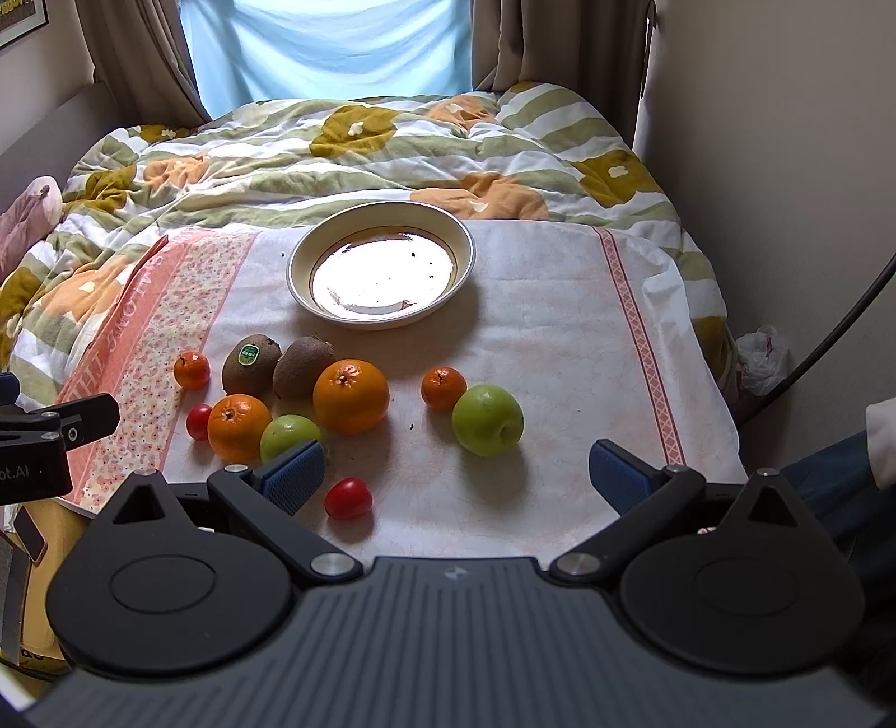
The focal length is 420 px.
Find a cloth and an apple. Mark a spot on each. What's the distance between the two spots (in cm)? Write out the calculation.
Cloth: pixel (589, 46), depth ≈ 110.2 cm
Apple: pixel (486, 418), depth ≈ 29.7 cm
Gap in the image plane ≈ 116.0 cm
Depth gap = 110.2 − 29.7 = 80.5 cm
Straight-line distance = √(gap in the image plane² + depth gap²) = √(116.0² + 80.5²) = 141.2 cm
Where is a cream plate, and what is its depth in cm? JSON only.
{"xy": [378, 264], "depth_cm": 45.8}
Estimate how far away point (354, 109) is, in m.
1.057
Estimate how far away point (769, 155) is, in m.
0.656
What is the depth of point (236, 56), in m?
1.229
